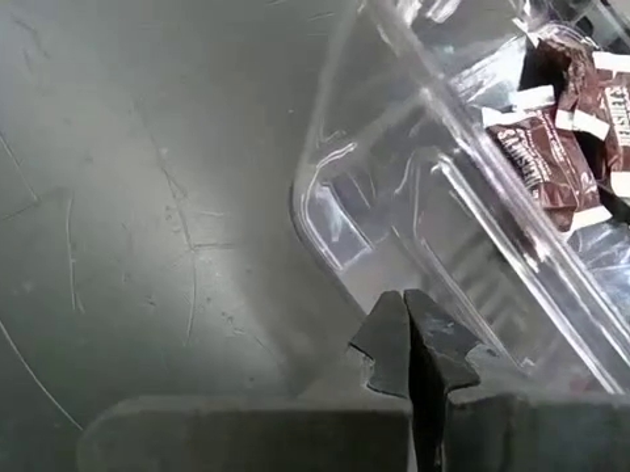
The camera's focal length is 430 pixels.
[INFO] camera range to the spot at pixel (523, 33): 242 millimeters
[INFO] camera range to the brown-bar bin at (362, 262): 171 millimeters
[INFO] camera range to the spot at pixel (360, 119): 192 millimeters
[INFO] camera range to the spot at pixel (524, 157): 203 millimeters
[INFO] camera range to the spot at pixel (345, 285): 167 millimeters
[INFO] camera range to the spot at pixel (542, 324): 178 millimeters
